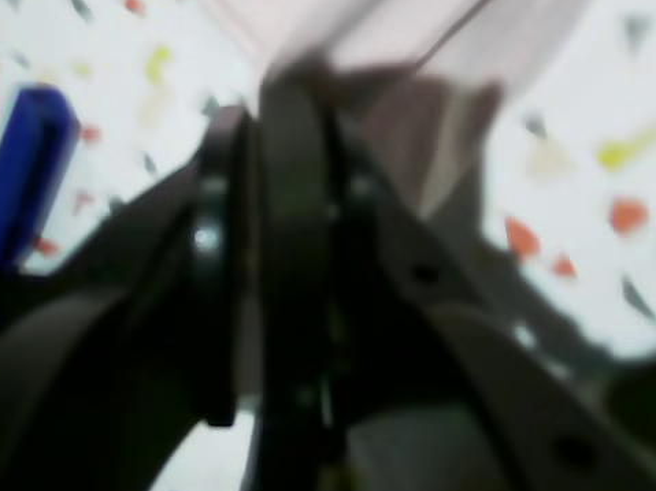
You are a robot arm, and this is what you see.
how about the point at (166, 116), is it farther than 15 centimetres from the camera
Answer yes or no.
yes
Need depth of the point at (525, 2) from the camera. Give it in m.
about 0.167 metres
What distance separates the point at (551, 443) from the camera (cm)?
about 6.7 centimetres
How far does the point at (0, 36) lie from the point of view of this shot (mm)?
about 246 millimetres
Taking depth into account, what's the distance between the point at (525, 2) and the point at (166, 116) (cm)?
about 10.8 centimetres
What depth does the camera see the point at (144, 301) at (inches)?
about 3.3 inches
